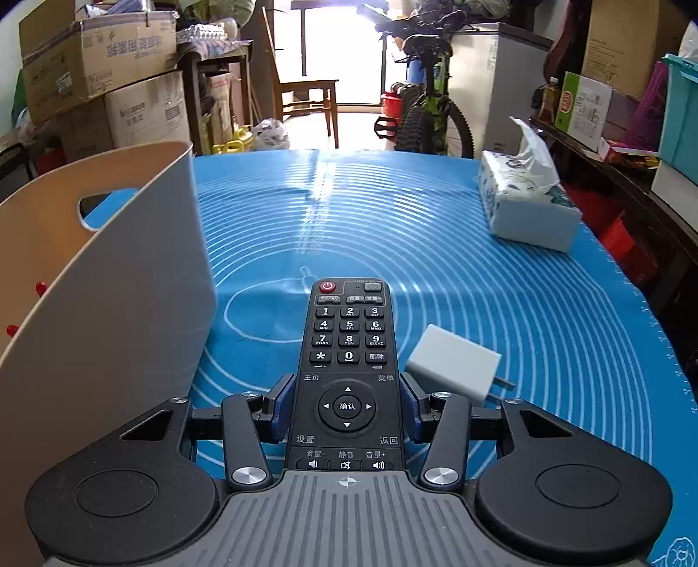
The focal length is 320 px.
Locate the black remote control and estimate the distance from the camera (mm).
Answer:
(349, 332), 137 mm

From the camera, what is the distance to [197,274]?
0.164m

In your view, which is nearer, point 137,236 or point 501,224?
point 137,236

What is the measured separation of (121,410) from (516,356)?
0.213 m

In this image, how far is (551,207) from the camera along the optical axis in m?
0.246

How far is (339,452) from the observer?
0.095m

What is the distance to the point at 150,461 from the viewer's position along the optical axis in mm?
55

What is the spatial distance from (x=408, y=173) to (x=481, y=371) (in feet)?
1.017

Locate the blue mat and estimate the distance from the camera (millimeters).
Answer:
(436, 244), 274 millimeters

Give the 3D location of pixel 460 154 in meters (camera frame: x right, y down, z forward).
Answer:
(0.488, -0.669, 1.259)

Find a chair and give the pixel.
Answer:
[306, 100]

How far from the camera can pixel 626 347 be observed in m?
0.190

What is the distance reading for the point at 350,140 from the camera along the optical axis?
6.392 ft

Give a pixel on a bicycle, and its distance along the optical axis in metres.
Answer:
(428, 114), 0.605 metres

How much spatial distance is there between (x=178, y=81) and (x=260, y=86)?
89.4 cm

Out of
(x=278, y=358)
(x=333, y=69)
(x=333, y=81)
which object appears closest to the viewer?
(x=278, y=358)

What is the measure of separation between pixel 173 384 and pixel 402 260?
0.189m

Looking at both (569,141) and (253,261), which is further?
(569,141)

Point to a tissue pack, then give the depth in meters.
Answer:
(524,205), 0.254 meters

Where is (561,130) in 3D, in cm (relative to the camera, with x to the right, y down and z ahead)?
(67.0, -55.7, 75.3)

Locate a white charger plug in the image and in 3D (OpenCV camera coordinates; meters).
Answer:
[454, 364], at (0.054, 0.029, 0.160)

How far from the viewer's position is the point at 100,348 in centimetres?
8.3

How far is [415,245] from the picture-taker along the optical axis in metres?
0.272
